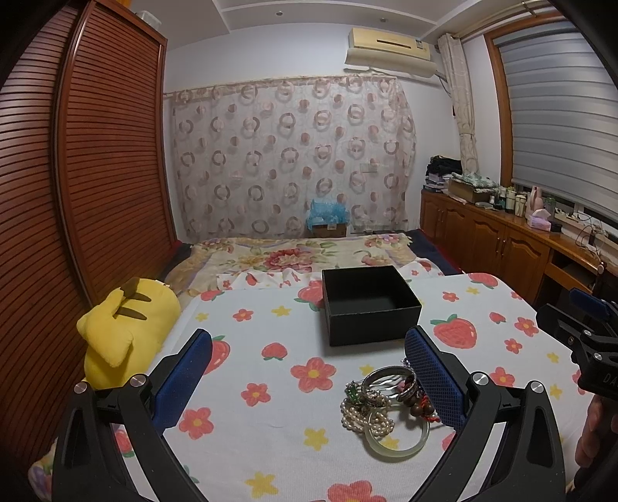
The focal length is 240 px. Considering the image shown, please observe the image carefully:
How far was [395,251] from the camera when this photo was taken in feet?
4.37

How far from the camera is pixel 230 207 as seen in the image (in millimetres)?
2118

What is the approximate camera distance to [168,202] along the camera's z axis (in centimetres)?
117.8

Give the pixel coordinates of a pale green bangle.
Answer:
[397,436]

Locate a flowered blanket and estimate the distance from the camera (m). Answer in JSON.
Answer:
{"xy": [294, 255], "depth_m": 1.338}

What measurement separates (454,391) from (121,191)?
112.1cm

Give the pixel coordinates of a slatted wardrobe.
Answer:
[96, 173]

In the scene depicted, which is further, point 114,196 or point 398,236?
point 398,236

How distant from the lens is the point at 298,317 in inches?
15.13

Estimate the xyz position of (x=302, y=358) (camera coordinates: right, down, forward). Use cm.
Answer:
(-0.8, 12.8, 30.0)

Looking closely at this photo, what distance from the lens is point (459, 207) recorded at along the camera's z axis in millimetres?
1599

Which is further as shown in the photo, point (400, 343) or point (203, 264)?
point (203, 264)

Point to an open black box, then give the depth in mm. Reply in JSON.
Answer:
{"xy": [368, 305], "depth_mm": 400}

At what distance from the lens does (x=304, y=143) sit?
1.94 metres

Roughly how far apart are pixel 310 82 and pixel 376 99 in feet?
2.03

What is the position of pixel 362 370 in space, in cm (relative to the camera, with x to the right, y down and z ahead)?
(6.8, 13.6, 27.4)

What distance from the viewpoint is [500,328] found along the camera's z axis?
29.6 centimetres

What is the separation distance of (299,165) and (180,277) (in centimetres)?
149.0

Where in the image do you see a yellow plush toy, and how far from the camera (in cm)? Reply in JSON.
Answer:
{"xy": [123, 328], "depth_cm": 43.3}

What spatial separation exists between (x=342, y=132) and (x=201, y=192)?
1.42 m

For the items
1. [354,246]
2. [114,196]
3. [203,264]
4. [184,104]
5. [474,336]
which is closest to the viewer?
[474,336]

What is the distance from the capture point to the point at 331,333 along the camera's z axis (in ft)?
1.00
